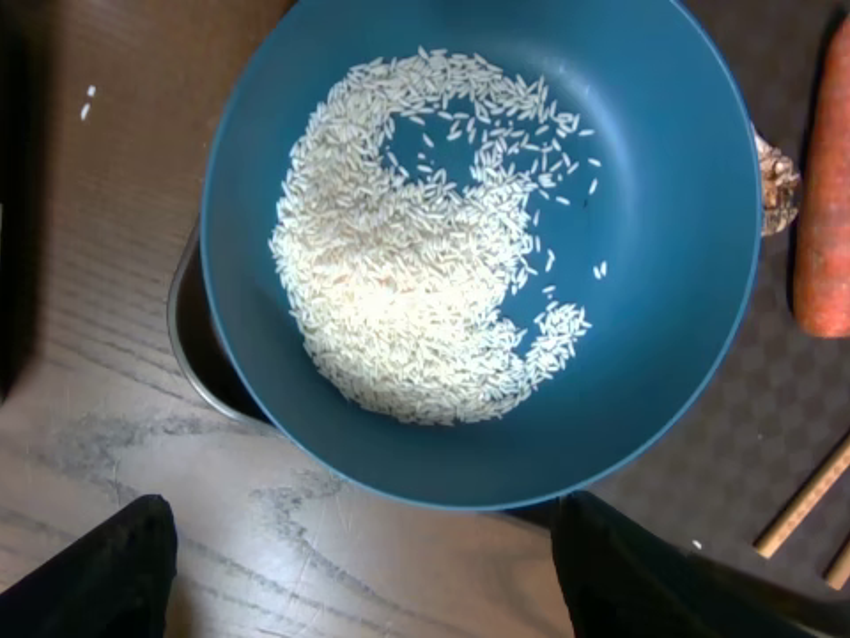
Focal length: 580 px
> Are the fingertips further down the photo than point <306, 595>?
No.
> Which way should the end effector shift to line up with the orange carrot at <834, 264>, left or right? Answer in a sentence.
Relative to the end effector, the orange carrot at <834, 264> falls on the right.
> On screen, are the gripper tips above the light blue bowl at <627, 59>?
No.
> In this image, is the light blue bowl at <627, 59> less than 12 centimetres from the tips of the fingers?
no
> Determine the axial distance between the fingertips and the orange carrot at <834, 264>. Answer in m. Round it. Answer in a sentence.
The along-axis distance from the fingertips to the orange carrot at <834, 264> works out to 0.16 metres.
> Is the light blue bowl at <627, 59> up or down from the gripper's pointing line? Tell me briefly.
Go up.
